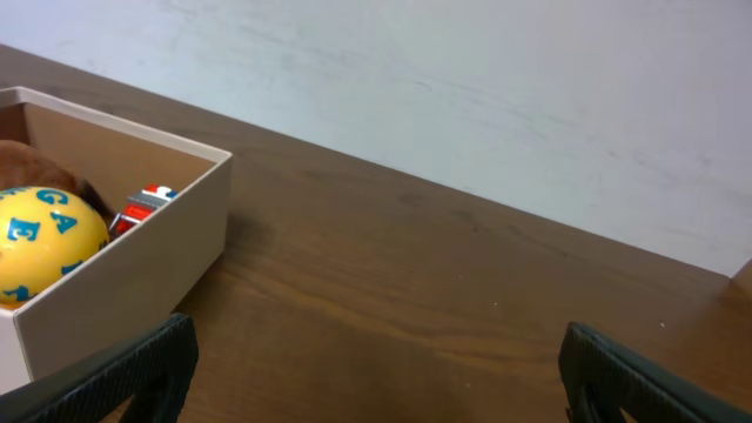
I need the distance from the fingertips to the yellow ball seen at (53, 228). Answer in cm. Roughly is fine. Answer in JSON.
Answer:
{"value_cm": 19}
